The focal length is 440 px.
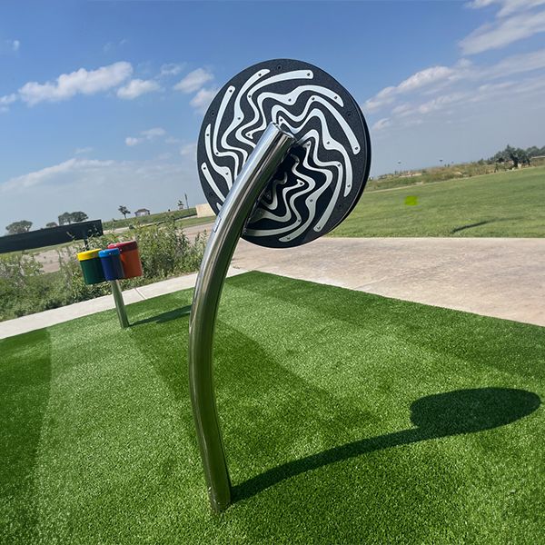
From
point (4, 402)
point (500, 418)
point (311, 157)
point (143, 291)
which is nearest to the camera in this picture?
point (311, 157)

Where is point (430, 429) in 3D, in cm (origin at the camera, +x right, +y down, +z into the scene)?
(108, 108, 300)

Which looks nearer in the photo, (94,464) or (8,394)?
(94,464)

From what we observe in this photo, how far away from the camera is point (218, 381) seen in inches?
168

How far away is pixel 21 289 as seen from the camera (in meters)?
10.4

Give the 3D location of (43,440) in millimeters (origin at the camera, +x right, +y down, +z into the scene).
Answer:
(-1953, 1427, 3717)

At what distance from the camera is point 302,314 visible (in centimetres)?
592

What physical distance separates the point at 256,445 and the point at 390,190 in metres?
47.4

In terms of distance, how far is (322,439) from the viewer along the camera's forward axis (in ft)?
10.00

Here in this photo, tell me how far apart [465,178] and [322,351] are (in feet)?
138

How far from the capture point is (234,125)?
229cm

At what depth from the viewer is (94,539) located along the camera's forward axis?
2492 millimetres

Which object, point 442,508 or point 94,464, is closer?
point 442,508

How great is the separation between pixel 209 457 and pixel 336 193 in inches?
62.9

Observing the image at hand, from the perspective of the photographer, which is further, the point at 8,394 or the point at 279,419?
the point at 8,394

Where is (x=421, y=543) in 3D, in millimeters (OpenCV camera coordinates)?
(720, 1314, 2115)

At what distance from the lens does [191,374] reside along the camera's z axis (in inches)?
90.6

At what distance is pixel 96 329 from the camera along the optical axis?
275 inches

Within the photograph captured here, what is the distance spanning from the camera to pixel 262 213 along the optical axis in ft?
7.42

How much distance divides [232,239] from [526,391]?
264 centimetres

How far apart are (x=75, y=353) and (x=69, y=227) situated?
7213 mm

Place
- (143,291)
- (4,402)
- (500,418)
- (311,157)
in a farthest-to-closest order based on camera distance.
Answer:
(143,291) → (4,402) → (500,418) → (311,157)

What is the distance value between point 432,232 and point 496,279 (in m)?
5.40
